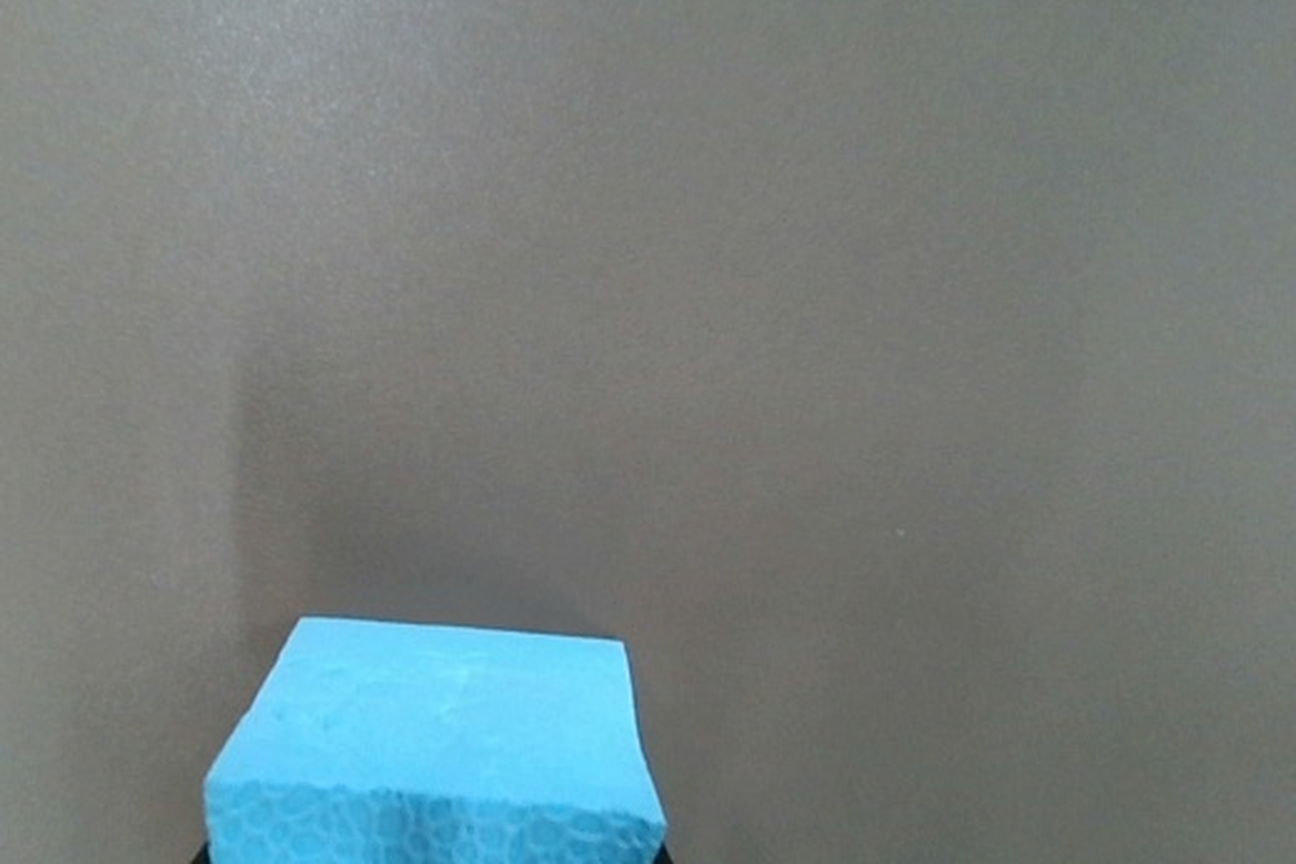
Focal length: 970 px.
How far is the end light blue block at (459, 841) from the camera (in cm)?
11.9
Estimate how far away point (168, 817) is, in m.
0.183
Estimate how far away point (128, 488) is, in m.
0.173
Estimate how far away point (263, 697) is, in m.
0.141
